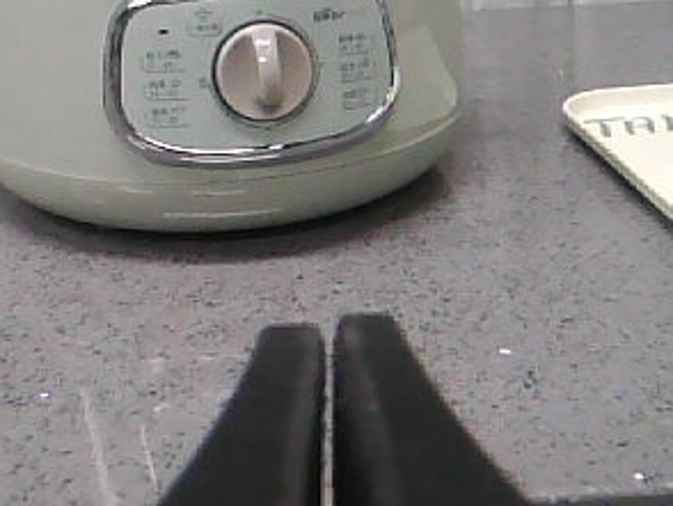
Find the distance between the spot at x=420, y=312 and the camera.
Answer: 43.6 centimetres.
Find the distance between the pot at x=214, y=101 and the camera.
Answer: 44.1 centimetres.
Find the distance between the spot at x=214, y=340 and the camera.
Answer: 42.1 centimetres.
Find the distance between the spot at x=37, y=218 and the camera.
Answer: 53.0 centimetres.
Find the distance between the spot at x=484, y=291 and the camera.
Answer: 44.8 centimetres.
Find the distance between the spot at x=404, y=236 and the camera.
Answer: 50.0 centimetres.
